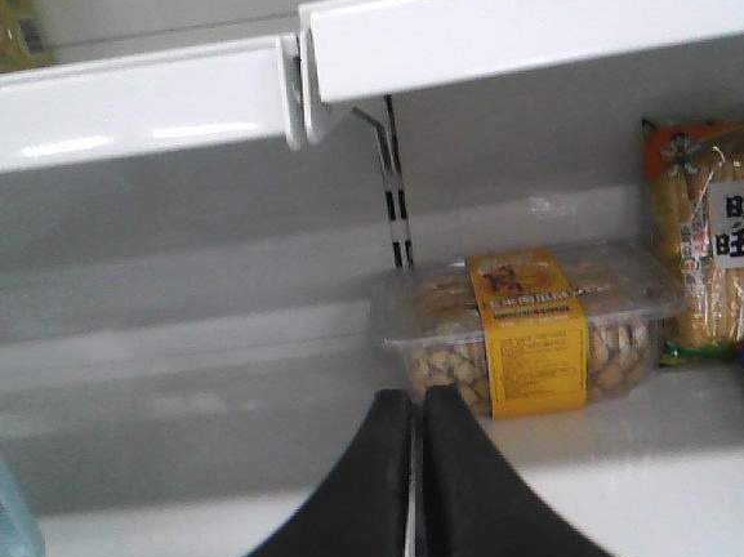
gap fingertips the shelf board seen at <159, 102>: 6.2 inches
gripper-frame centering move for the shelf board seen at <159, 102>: 3.3 inches to the left and 1.9 inches up
